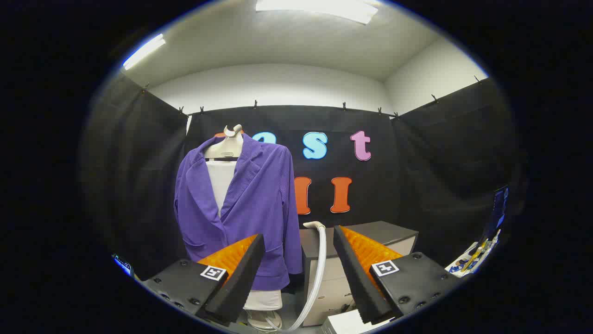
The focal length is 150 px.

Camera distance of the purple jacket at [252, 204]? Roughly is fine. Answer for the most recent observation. roughly 0.4 metres
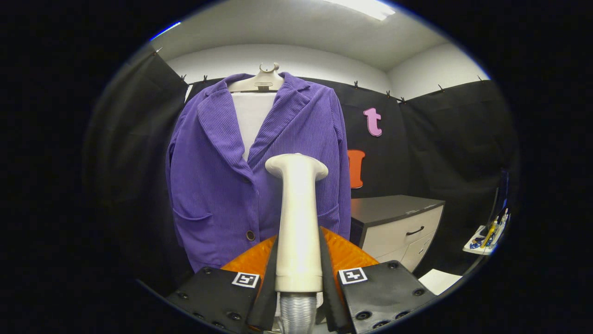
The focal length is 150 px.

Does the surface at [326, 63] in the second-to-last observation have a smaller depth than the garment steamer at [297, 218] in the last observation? no
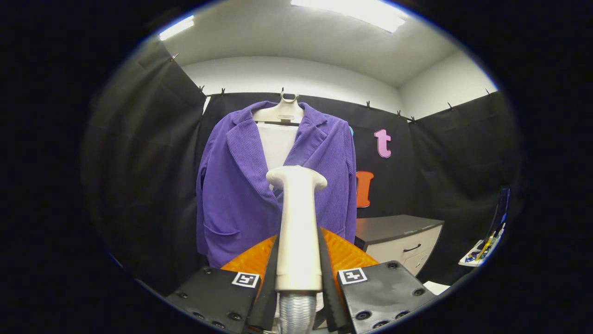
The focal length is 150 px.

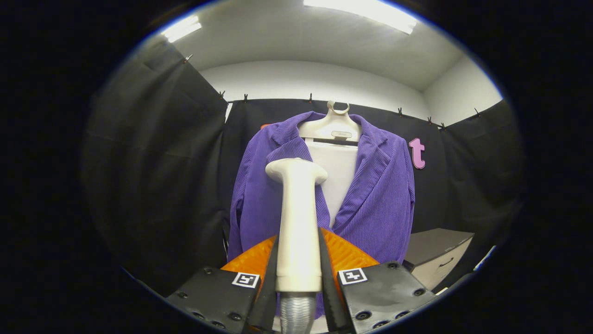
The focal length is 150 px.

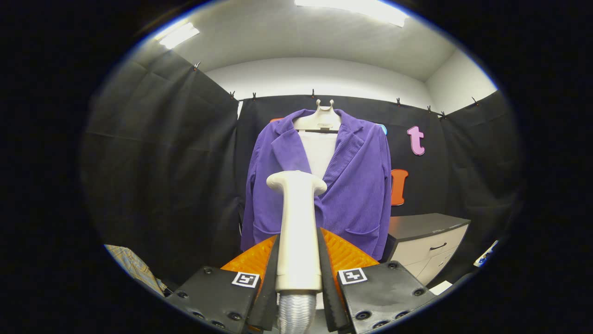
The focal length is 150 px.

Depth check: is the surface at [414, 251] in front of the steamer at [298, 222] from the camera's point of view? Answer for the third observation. no
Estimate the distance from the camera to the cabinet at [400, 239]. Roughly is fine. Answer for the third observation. roughly 0.4 metres
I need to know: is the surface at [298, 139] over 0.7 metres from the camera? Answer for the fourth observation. no
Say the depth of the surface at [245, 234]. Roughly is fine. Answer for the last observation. roughly 0.5 metres
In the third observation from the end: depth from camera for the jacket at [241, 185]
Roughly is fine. roughly 0.3 metres
